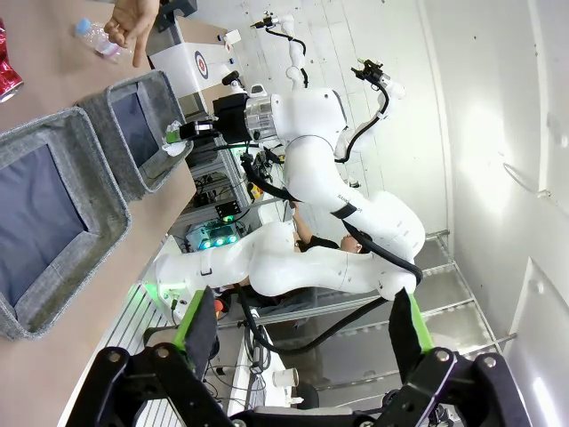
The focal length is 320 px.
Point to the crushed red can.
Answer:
(7, 76)

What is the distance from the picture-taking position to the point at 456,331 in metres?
2.935

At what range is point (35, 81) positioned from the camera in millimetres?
380

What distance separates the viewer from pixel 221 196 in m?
2.190

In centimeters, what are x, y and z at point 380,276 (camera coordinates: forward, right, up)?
(72.0, 21.3, -13.5)

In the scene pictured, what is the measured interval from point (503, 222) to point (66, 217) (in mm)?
2900

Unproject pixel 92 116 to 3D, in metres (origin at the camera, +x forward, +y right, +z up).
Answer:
(0.482, -0.347, 0.180)

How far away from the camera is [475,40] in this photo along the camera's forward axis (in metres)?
1.991

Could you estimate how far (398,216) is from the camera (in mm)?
619

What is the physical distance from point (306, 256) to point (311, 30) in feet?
9.292

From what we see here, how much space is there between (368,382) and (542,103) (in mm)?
2843

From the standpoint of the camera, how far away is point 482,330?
2841mm

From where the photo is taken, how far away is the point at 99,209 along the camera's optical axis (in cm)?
48.8

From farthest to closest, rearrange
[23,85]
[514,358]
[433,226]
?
[433,226], [514,358], [23,85]

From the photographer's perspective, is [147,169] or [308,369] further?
[308,369]

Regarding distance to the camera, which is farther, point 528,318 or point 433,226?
point 433,226

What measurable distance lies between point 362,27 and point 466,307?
3145 millimetres

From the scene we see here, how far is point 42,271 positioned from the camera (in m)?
0.361
